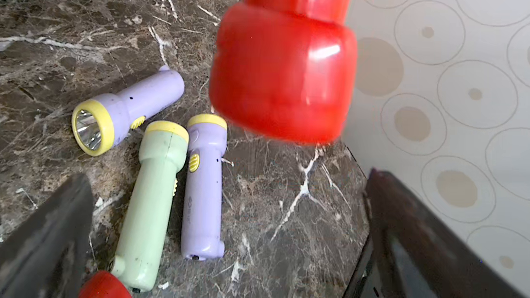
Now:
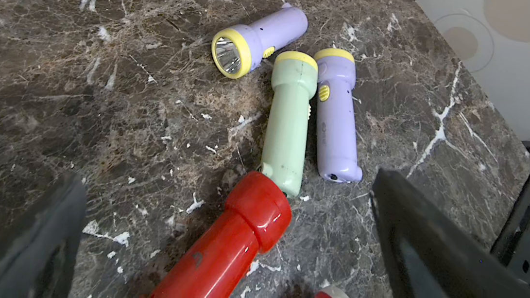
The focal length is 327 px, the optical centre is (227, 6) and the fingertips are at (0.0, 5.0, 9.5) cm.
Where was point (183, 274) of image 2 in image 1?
out of view
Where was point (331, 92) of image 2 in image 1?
[200, 161]
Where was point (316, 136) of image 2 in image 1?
[183, 212]
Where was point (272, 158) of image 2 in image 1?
[126, 249]
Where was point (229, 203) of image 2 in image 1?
out of view
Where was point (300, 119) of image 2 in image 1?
[163, 198]
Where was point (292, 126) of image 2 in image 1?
[152, 208]
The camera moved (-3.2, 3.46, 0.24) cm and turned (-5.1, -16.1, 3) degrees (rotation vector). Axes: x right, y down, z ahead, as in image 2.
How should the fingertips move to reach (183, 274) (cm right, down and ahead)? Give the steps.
Match in image 1: out of view, so can't triangulate
Estimated depth ≈ 20.6 cm
Right of the camera ≈ -2.8 cm
Down from the camera ≈ 15.9 cm
From the fingertips = (right, down, depth) - fingertips = (-2.8, 15.9, 20.6) - (0.0, 5.0, 9.5) = (-2.8, 10.9, 11.1) cm
If I closed now, would that point be between the fingertips? no
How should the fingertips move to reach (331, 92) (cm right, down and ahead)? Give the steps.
Match in image 1: (200, 161)
Lens distortion: small, but non-square pixels can throw off triangulation
Estimated depth ≈ 33.7 cm
Right of the camera ≈ 10.6 cm
Down from the camera ≈ 8.3 cm
From the fingertips = (right, down, depth) - fingertips = (10.6, 8.3, 33.7) - (0.0, 5.0, 9.5) = (10.6, 3.3, 24.2) cm
If I closed now, would that point be between the fingertips? no
